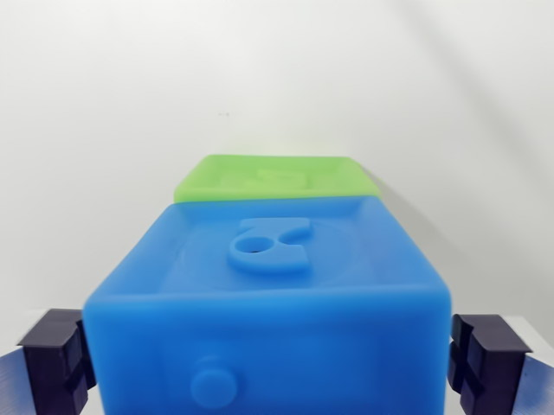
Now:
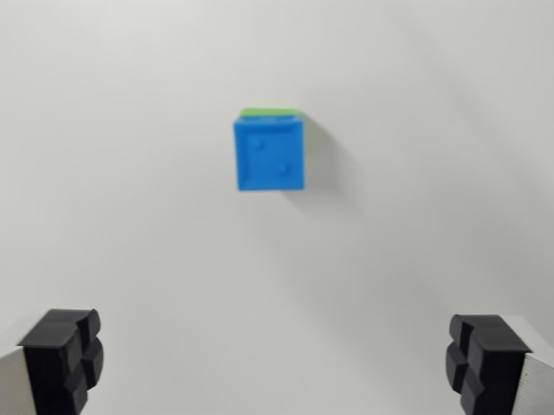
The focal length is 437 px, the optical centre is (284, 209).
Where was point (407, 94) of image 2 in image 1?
out of view
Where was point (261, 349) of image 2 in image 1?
out of view
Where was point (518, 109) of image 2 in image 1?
out of view
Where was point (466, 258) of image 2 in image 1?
out of view
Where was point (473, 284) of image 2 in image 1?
out of view
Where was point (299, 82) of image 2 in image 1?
[356, 84]
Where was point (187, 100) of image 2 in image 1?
[49, 133]
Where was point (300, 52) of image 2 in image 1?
out of view
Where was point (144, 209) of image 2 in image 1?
out of view
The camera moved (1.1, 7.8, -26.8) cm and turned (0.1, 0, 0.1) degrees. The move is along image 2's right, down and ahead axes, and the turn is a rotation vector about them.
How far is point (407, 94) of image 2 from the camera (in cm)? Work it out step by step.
Same point in image 1: out of view, so can't triangulate
Estimated depth ≈ 42.4 cm
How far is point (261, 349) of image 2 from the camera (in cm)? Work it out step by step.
Same point in image 1: out of view, so can't triangulate
Estimated depth ≈ 50.2 cm
